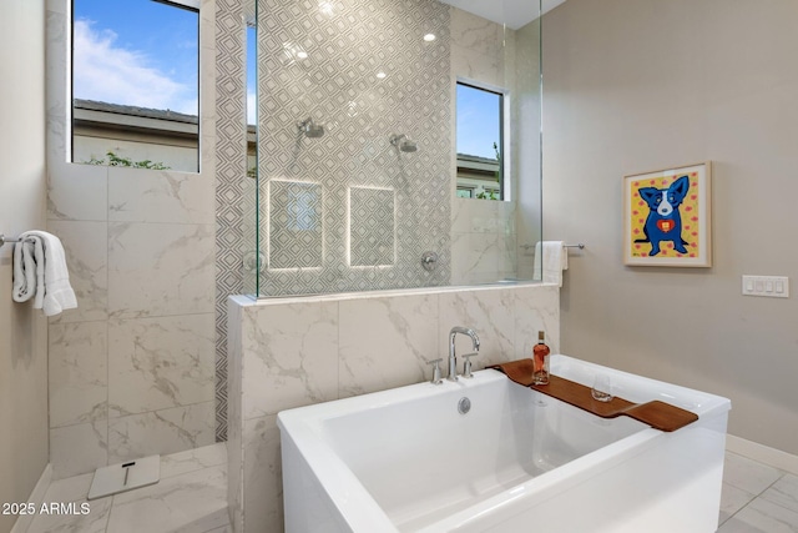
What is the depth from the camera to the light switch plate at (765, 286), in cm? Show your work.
Opposite edges: (742, 286), (789, 287)
True span across the view ≈ 26.5 cm
Apparent span = √((789 − 742)² + (287 − 286)²) = 47 px
Focal length ≈ 380 px
Depth = focal length × true span / apparent span = 380 × 26.5 / 47 = 214.3 cm
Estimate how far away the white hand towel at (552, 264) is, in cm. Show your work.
Opposite edges: (558, 240), (559, 287)
True span across the view ≈ 38.0 cm
Apparent span = √((559 − 558)² + (287 − 240)²) = 47 px
Depth = focal length × true span / apparent span = 380 × 38.0 / 47 = 307.2 cm
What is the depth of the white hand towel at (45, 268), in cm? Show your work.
Opposite edges: (46, 231), (46, 316)
True span across the view ≈ 35.2 cm
Apparent span = 316 − 231 = 85 px
Depth = focal length × true span / apparent span = 380 × 35.2 / 85 = 157.4 cm
